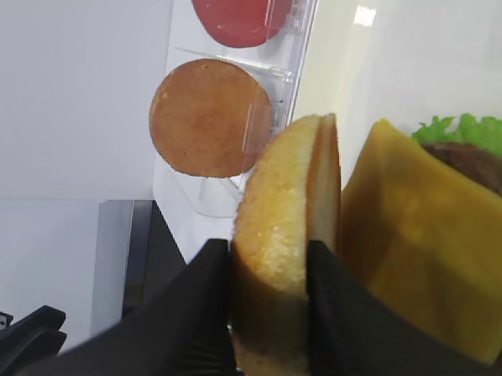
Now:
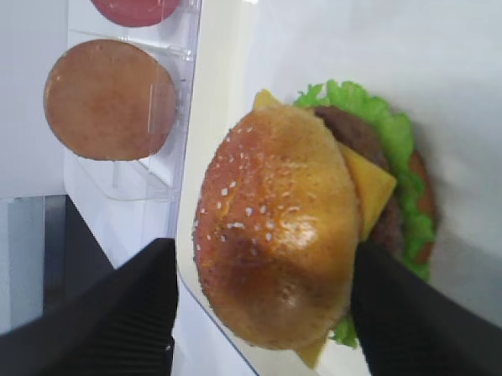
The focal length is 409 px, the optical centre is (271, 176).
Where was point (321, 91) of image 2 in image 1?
[452, 124]
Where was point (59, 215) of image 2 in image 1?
[145, 218]
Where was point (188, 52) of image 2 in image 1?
[288, 73]
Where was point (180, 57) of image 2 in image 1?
[279, 78]
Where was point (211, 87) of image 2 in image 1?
[312, 111]
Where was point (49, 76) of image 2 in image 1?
[157, 93]
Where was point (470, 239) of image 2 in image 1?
out of view
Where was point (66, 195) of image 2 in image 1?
[153, 201]
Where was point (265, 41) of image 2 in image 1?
[378, 65]
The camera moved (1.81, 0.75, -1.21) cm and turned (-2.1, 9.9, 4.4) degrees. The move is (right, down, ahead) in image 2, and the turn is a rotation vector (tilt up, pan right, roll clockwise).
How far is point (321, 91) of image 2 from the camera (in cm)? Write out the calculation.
Same point in image 1: (452, 124)
Lens distortion: small
With the camera's turn undone = (452, 124) rotated by (2.1, -9.9, -4.4) degrees = (369, 102)
Disparity in x = 369 − 321 = 48 px
Pixels from centre = 369 − 271 = 98 px
Depth = (focal length × move right − pixels from centre × move ahead) / disparity = (409 × 1.81 − 98 × (-1.21)) / 48 = (740.29 − (-118.58)) / 48 = 858.87 / 48 = 17.9 cm
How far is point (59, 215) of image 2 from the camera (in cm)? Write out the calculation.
Same point in image 1: (145, 218)
Lens distortion: small
With the camera's turn undone = (145, 218) rotated by (2.1, -9.9, -4.4) degrees = (67, 218)
Disparity in x = 67 − 59 = 8 px, too small to triangulate
Depth by eye ≈ 81.0 cm
